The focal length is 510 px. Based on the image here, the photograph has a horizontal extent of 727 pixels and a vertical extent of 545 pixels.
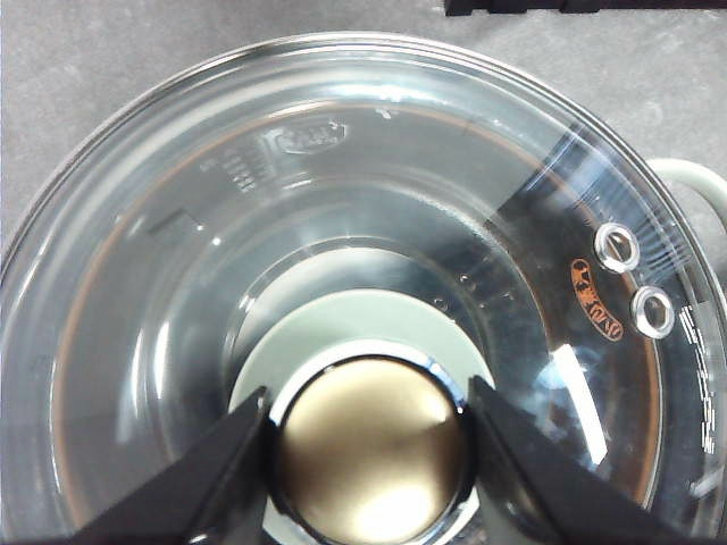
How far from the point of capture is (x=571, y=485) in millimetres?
82

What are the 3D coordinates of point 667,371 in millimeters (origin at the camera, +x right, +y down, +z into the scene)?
(98, 34, 177)

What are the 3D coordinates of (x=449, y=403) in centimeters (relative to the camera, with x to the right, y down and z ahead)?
(1.5, 2.8, 10.9)

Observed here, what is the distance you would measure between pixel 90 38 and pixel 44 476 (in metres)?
0.260

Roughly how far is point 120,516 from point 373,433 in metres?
0.047

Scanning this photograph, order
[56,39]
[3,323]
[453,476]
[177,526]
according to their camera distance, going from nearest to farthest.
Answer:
1. [177,526]
2. [453,476]
3. [3,323]
4. [56,39]

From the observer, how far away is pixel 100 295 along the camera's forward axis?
0.576 ft

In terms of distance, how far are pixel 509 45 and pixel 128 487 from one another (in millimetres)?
312

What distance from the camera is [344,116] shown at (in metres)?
0.182

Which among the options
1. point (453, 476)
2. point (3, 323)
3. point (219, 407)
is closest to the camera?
point (453, 476)

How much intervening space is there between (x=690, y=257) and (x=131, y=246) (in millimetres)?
190

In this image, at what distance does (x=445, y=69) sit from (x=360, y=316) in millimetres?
97

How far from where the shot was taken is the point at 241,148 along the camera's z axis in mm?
177

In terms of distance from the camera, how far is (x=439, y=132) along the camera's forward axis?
186 mm

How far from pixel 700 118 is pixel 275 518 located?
0.345m

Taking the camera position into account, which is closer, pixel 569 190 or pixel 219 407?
pixel 569 190

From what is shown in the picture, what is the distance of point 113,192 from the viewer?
0.168m

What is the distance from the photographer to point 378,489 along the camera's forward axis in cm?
10.5

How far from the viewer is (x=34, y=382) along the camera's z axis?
6.50 inches

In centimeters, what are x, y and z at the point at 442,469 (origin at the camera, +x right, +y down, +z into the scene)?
(1.3, 4.0, 10.5)

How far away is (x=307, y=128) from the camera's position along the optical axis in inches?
7.14

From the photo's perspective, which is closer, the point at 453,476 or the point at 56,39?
the point at 453,476

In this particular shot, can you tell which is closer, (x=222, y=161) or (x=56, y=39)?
(x=222, y=161)
